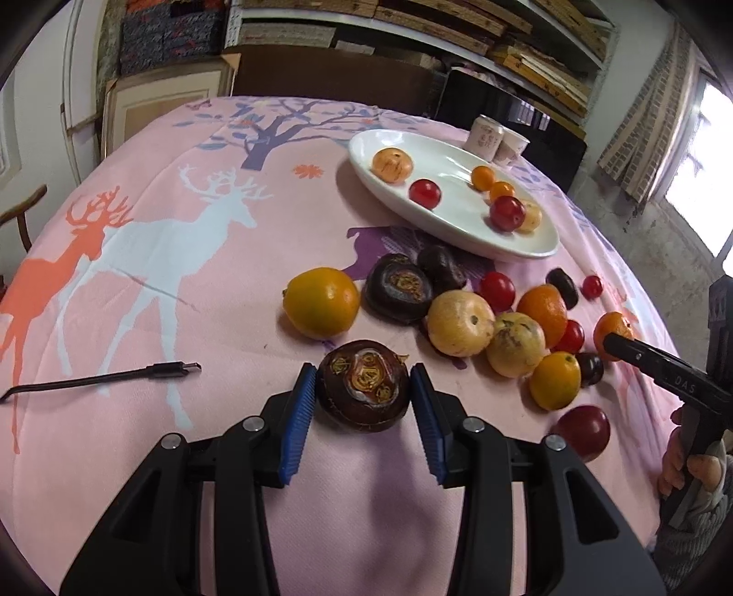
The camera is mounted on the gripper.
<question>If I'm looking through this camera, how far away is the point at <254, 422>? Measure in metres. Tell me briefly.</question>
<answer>Around 0.08 metres.</answer>
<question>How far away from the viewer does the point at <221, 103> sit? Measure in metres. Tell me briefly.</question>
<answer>Estimated at 0.41 metres.</answer>
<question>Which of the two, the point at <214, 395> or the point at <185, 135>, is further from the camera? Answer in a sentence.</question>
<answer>The point at <185, 135> is further.</answer>
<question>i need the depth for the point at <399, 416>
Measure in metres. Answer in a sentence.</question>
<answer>The point at <399, 416> sits about 0.11 metres away.</answer>
